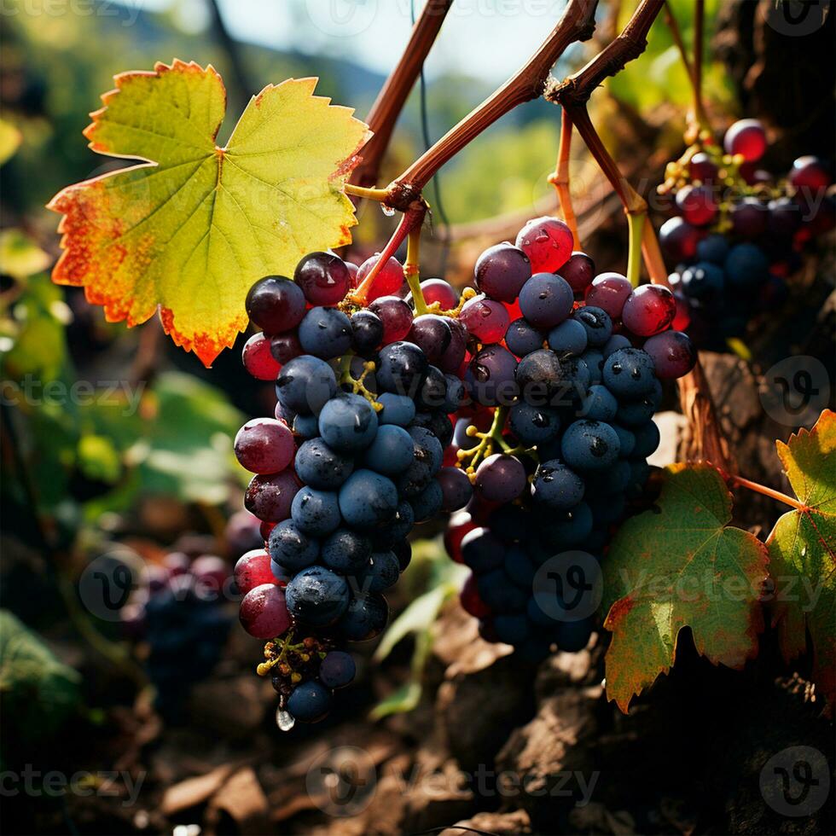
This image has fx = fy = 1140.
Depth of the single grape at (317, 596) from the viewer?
About 30.9 cm
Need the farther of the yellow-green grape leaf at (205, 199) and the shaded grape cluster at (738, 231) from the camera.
The shaded grape cluster
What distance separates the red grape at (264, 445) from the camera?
About 32.2 cm
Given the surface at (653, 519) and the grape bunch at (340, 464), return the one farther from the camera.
The surface at (653, 519)
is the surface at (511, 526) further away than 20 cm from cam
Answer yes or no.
Yes
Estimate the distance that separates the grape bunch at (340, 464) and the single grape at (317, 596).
About 3.6 cm
